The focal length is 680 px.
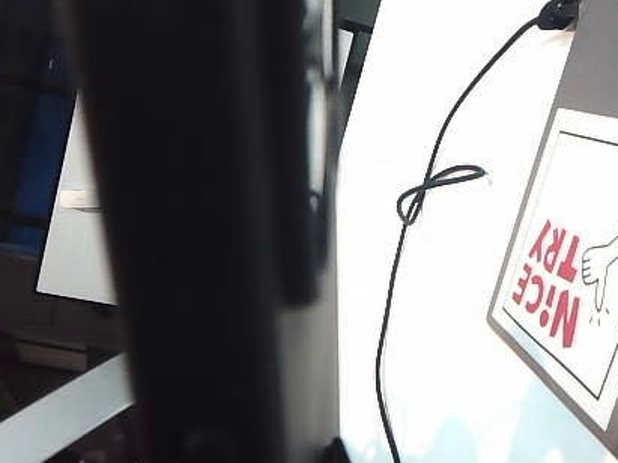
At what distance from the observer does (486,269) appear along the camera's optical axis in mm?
357

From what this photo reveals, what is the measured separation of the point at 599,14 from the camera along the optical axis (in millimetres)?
258

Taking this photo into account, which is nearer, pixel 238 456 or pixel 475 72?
pixel 238 456

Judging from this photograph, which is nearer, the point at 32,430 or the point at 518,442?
the point at 32,430

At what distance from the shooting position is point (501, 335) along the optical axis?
0.280 meters

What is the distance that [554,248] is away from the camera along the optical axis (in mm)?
254

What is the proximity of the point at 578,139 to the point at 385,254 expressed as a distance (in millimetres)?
301

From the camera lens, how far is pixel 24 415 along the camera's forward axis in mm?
189

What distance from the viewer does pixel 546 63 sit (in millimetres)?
340

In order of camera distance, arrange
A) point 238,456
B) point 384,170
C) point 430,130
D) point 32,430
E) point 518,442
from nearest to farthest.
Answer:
1. point 238,456
2. point 32,430
3. point 518,442
4. point 430,130
5. point 384,170

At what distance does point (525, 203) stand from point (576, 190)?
1.47 inches

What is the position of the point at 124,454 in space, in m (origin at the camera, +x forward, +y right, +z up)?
(0.202, -0.052, -0.063)

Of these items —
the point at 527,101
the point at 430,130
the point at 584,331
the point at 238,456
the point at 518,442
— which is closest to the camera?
the point at 238,456

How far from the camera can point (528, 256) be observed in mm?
271

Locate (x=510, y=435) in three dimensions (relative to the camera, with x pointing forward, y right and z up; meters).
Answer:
(0.297, 0.088, -0.089)

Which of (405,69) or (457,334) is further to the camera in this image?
(405,69)

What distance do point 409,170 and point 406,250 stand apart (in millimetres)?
72

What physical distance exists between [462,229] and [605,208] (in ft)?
0.572

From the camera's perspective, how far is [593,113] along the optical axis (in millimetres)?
248

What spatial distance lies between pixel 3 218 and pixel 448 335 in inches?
148.43

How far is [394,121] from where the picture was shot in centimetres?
61.6

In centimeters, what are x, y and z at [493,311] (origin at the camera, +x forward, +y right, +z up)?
(29.0, 7.9, -3.5)

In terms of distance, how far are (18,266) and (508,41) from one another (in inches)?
136.58
